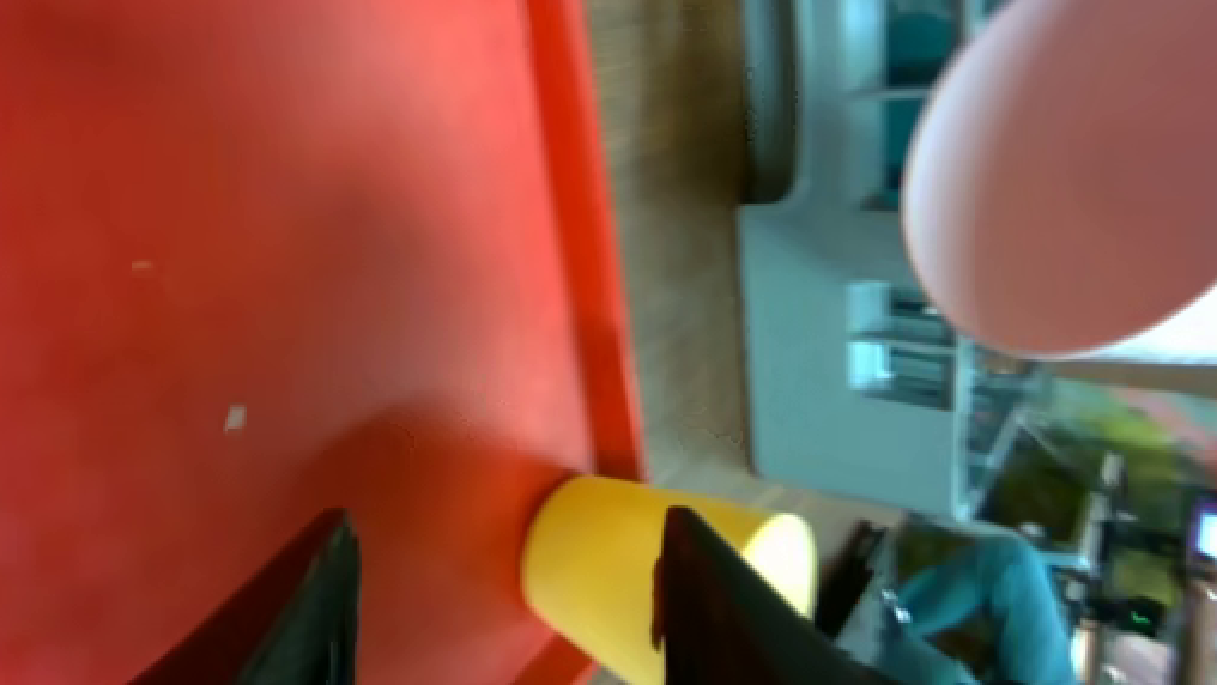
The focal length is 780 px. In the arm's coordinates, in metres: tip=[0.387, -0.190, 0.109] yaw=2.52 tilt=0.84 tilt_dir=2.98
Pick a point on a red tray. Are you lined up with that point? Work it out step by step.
Red tray: at (183, 267)
Going straight down, the gripper lands at: (144, 370)
Offset right in the picture ≈ 0.010 m
Offset up in the picture ≈ 0.023 m
Picture right, in the arm's axes = (cos(yaw), sin(yaw)) = (cos(2.52), sin(2.52)) = (-0.813, 0.582)
Picture up, in the arm's axes = (-sin(yaw), cos(yaw)) = (-0.582, -0.813)
Move = offset right × picture right + offset up × picture up = 0.010 × (-0.813, 0.582) + 0.023 × (-0.582, -0.813) = (-0.022, -0.013) m
New position = tip + move = (0.387, -0.190) + (-0.022, -0.013) = (0.365, -0.203) m
Distance to move = √((-0.022)² + (-0.013)²) = 0.026 m
Lined up (within 0.02 m)? 0.026 ≥ 0.02, so no
